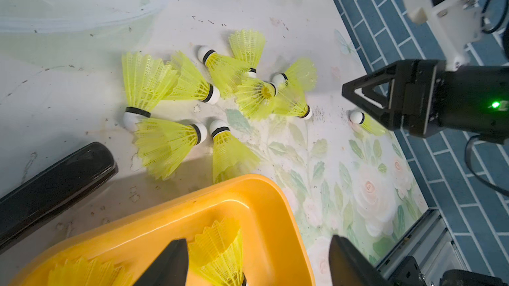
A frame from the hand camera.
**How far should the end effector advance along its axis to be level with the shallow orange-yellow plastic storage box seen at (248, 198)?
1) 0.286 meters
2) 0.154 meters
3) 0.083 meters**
2

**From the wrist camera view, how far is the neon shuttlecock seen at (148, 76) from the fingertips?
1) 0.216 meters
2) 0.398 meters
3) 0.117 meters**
1

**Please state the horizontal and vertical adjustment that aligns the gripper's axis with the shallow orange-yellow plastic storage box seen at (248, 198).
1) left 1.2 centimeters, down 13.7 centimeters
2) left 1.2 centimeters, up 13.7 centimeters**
1

